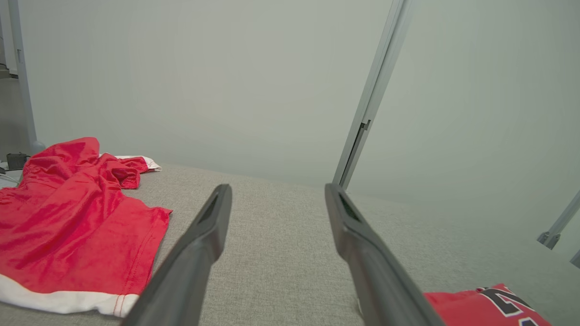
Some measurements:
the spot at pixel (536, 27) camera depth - 67.8 cm.
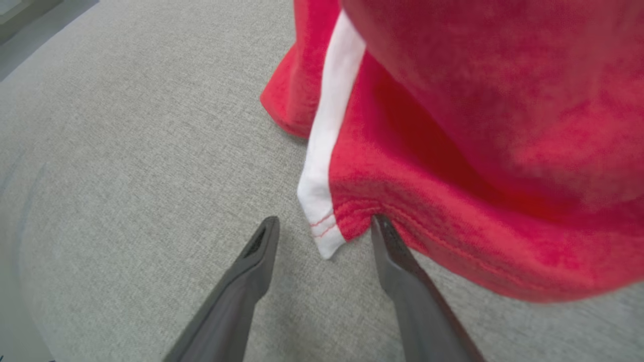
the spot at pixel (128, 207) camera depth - 13.4 cm.
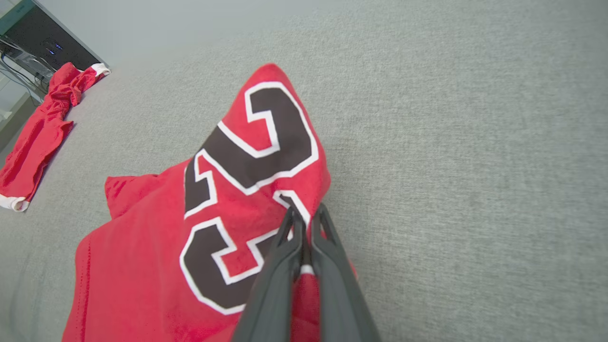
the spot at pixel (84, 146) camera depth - 30.1 cm.
